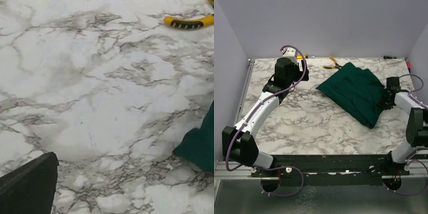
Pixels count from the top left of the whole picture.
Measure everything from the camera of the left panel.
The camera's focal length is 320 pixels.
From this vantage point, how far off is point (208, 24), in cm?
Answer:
~48.3 centimetres.
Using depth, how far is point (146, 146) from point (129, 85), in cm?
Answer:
~8.9 centimetres.
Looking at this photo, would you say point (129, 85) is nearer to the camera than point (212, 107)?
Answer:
No.
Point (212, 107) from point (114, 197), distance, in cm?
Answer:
~16.2 centimetres.
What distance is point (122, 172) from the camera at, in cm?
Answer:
~39.7 centimetres.
